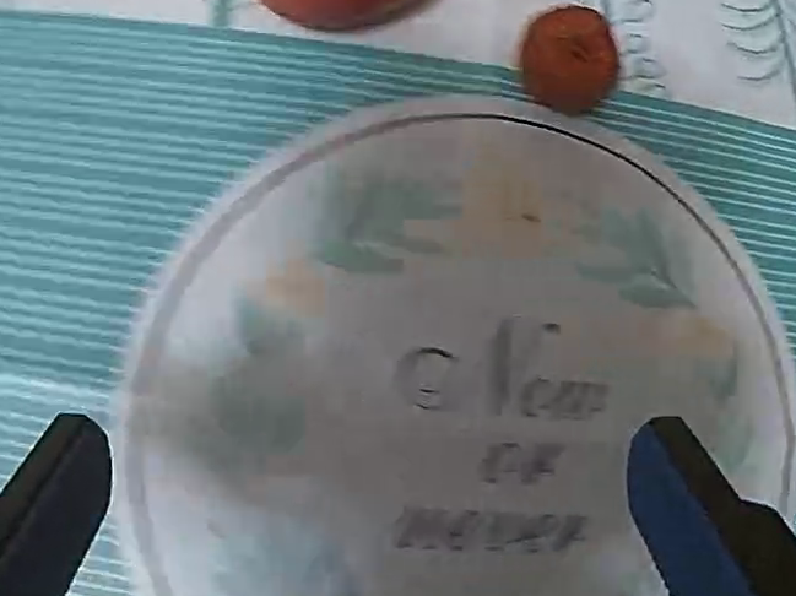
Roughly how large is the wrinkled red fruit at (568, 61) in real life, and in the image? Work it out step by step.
Real span ≈ 3.2 cm
Edge pixels: (559, 6), (577, 114)
Apparent span = √((577 − 559)² + (114 − 6)²) = 109 px
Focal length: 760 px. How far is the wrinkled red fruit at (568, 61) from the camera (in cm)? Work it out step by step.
Distance from the camera = focal length × real span ÷ apparent span = 760 × 3.2 ÷ 109 = 22.3 cm
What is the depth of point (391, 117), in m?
0.22
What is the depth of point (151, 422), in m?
0.18
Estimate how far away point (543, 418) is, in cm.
19.5
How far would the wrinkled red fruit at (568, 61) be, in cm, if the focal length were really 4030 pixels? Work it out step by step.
Distance from the camera = focal length × real span ÷ apparent span = 4030 × 3.2 ÷ 109 = 118.3 cm
